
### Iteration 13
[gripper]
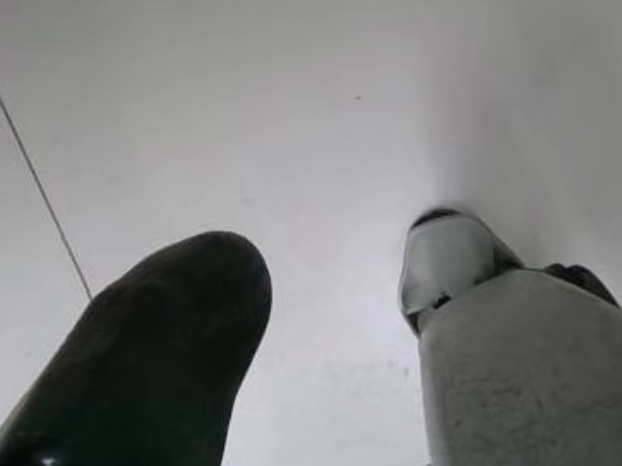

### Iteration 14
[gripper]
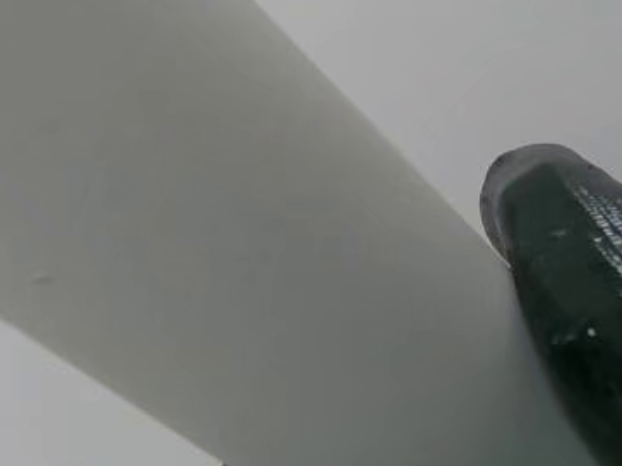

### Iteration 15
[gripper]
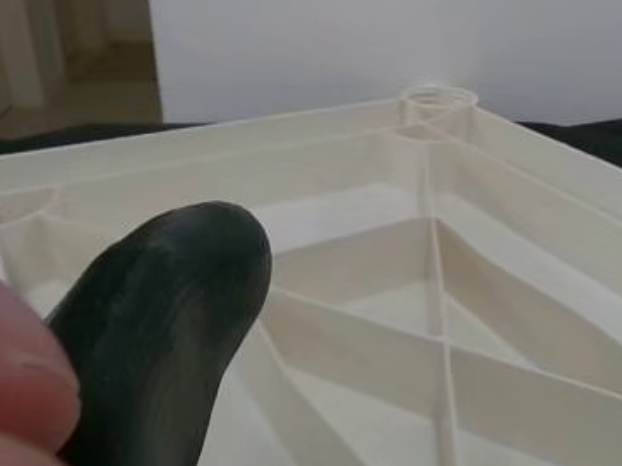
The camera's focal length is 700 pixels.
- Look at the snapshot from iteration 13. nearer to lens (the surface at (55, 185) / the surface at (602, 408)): surface at (602, 408)
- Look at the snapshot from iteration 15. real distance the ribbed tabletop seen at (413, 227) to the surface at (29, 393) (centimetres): 29.2
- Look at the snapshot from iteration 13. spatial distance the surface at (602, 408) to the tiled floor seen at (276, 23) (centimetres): 54.1
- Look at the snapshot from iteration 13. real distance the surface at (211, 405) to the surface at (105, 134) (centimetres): 60.8
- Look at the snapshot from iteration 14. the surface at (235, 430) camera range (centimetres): 6.2
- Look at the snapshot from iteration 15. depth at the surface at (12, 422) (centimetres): 6.6
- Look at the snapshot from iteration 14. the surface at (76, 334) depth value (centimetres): 7.2
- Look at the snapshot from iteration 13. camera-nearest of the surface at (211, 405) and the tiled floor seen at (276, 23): surface at (211, 405)
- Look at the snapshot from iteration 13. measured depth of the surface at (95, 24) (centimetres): 65.3
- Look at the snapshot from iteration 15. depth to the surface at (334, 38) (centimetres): 54.0
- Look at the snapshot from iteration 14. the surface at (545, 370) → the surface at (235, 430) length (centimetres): 2.9
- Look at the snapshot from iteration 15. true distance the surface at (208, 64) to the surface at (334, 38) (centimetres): 9.8
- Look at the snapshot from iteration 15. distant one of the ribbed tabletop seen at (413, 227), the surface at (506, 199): surface at (506, 199)
